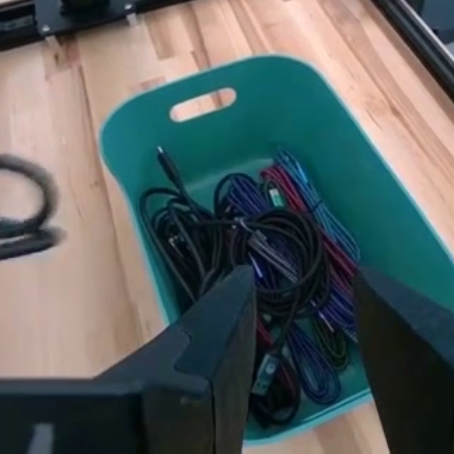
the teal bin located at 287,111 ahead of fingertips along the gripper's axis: 0.326 m.
